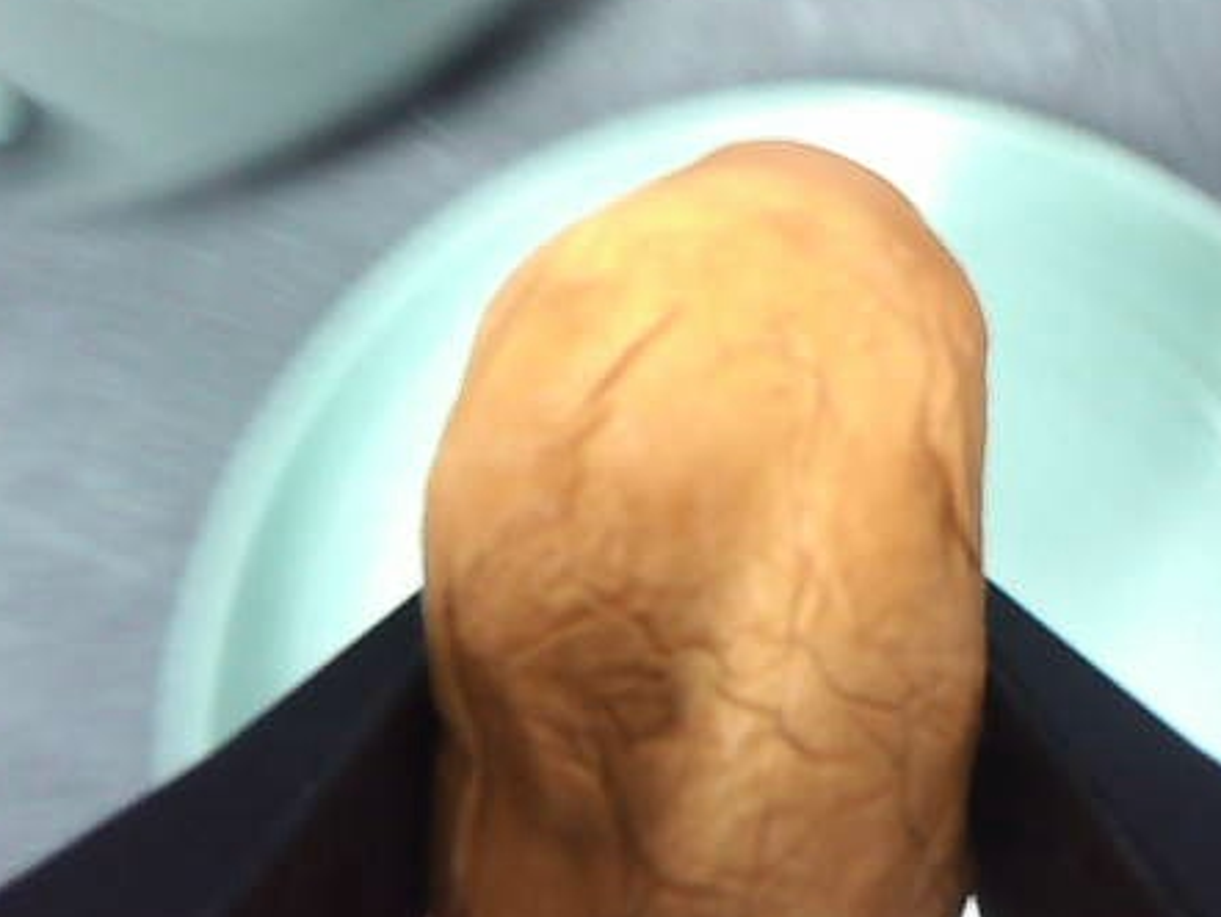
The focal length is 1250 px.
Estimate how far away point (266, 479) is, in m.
0.21
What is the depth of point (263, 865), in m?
0.07
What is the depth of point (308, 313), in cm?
24.5
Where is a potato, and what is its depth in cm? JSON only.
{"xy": [705, 573], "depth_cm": 9.2}
